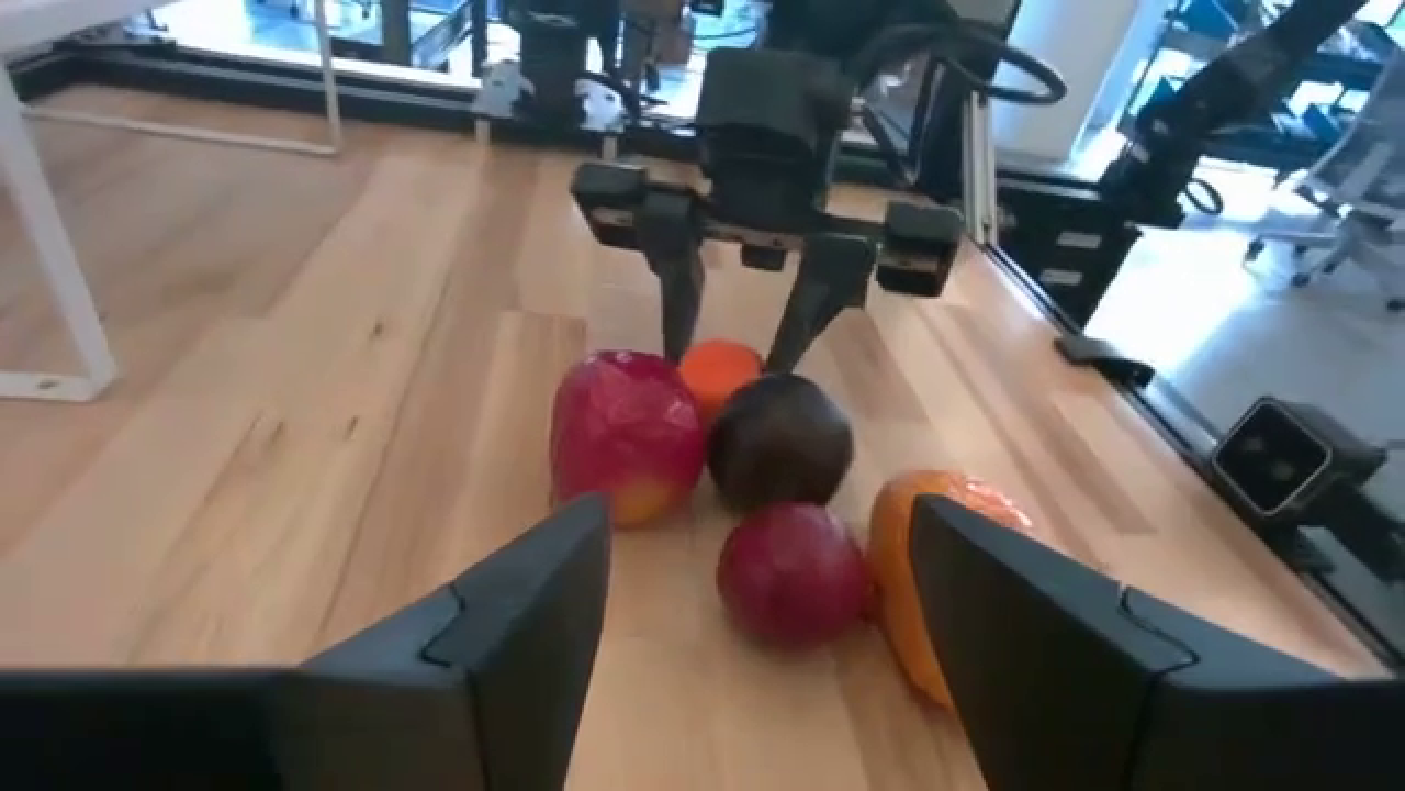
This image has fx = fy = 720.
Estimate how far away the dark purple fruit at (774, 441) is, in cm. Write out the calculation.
Real span ~ 5.3 cm
Edges: (710, 449), (850, 433)
Span in the image = sqrt((850 - 710)**2 + (449 - 433)**2) = 141 px
Depth = focal length * real span / span in the image = 720 * 5.3 / 141 = 27.1 cm
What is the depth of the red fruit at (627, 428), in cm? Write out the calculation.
Real span ~ 6.3 cm
Edges: (627, 352), (627, 524)
Span in the image = 524 - 352 = 172 px
Depth = focal length * real span / span in the image = 720 * 6.3 / 172 = 26.4 cm
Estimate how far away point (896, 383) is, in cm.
39.2
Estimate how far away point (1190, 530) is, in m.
0.330
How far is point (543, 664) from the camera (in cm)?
7.3
